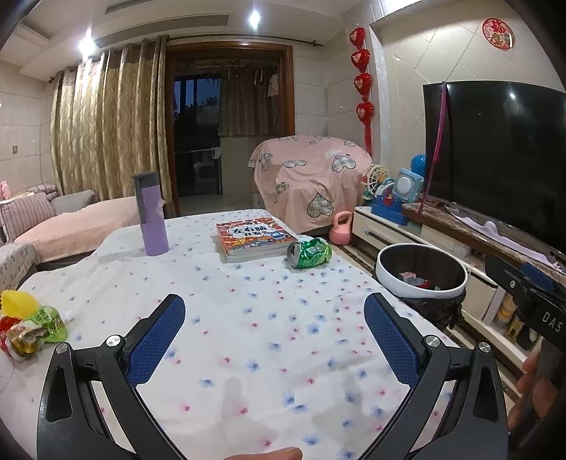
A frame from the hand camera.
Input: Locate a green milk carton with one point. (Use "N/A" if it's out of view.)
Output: N/A
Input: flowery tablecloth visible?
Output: yes
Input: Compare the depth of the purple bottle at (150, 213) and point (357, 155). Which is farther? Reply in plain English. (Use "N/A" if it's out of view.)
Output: My answer is point (357, 155).
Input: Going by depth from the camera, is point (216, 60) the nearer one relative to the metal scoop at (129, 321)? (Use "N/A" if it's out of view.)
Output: N/A
